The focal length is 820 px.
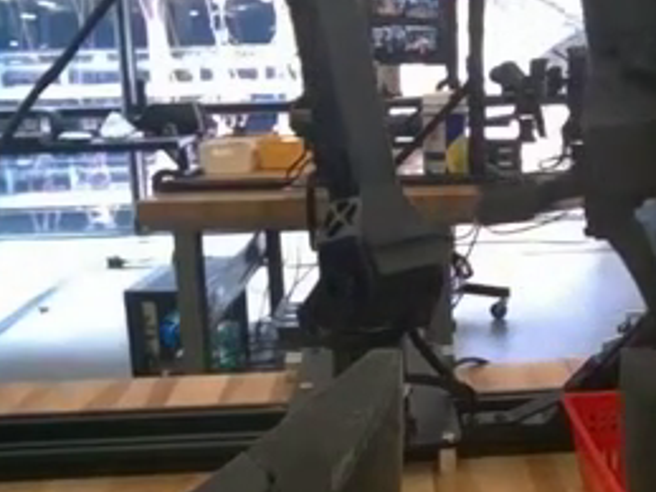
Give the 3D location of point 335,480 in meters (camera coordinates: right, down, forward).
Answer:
(0.001, 0.019, 0.069)

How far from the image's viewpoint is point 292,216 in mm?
1865

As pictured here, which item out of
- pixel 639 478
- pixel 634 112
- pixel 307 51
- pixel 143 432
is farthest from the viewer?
pixel 143 432

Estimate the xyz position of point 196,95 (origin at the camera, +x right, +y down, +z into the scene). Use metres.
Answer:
(-0.638, -0.750, 4.214)

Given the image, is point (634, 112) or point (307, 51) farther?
point (307, 51)

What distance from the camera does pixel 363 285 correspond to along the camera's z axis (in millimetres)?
554

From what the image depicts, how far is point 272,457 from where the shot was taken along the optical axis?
2.92 inches

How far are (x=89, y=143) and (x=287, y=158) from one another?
2068 mm

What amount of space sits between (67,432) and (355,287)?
0.841ft

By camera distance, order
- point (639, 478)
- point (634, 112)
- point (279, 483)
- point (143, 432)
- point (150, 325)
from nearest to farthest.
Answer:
point (279, 483) → point (639, 478) → point (634, 112) → point (143, 432) → point (150, 325)

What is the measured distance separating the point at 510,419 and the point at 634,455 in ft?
1.687

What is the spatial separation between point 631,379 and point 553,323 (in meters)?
3.372

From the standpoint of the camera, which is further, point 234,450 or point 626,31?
point 234,450

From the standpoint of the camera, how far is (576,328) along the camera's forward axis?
327.4 cm

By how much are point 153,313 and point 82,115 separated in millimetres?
2014

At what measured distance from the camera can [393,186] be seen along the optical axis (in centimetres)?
56.4

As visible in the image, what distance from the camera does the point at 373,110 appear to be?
0.564m

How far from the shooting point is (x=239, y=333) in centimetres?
267.8

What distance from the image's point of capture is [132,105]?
13.275 ft

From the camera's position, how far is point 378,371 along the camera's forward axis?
9.7 cm

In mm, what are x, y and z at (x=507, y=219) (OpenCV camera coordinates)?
(92, -14, 412)

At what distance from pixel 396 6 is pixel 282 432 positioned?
9.345 feet

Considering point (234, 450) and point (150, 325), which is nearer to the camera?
point (234, 450)
